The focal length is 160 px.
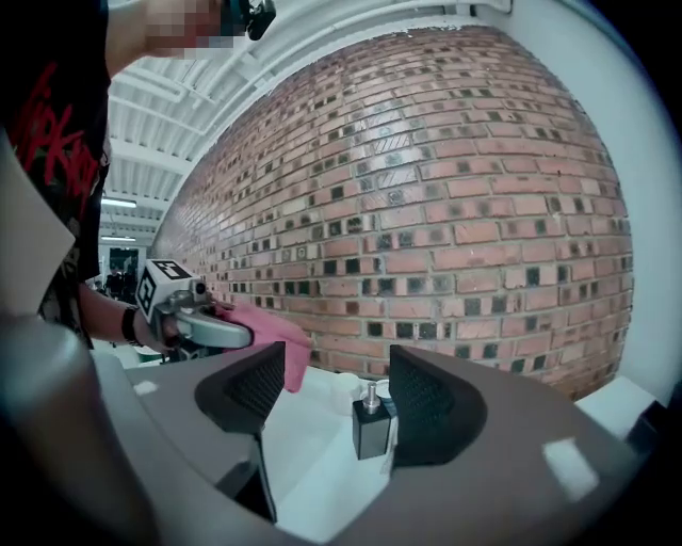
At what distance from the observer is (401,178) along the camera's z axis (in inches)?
15.92

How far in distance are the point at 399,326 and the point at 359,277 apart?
0.571 feet

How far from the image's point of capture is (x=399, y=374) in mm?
78

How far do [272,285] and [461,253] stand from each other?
25.27 inches

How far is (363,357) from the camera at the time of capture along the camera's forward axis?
448mm

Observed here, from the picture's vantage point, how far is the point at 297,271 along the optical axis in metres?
0.557

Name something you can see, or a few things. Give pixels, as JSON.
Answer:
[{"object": "dispenser", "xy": [373, 428]}]

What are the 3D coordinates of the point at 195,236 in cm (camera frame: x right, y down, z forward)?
(-120.8, -24.9, 107.0)

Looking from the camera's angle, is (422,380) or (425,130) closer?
(422,380)

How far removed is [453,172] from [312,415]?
77.1cm

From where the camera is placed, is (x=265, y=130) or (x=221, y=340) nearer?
(x=221, y=340)

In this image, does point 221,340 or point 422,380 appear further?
point 221,340

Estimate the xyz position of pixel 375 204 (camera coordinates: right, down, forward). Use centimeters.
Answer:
(10.0, -17.6, 43.8)

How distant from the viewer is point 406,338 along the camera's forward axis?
1.302ft

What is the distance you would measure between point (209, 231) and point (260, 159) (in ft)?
2.059

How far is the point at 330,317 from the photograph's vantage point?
0.498 meters

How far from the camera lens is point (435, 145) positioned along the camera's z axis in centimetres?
35.7

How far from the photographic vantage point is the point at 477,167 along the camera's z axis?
310 millimetres
